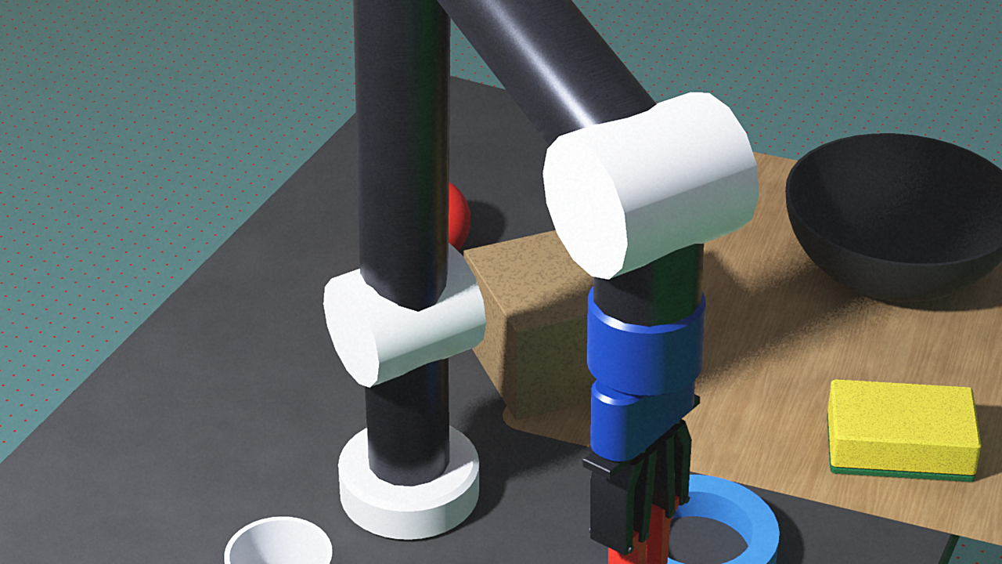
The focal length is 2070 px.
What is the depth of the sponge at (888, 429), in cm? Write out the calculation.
Physical size ≈ 11.0 cm
Opposite edges: (827, 426), (978, 435)
Apparent size = √((978 - 827)² + (435 - 426)²) = 151 px
Distance from the camera = focal length · physical size / apparent size = 2070 · 11.0 / 151 = 150.8 cm
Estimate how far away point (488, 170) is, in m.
1.861
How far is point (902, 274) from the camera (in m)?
1.630
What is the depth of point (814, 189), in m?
1.763
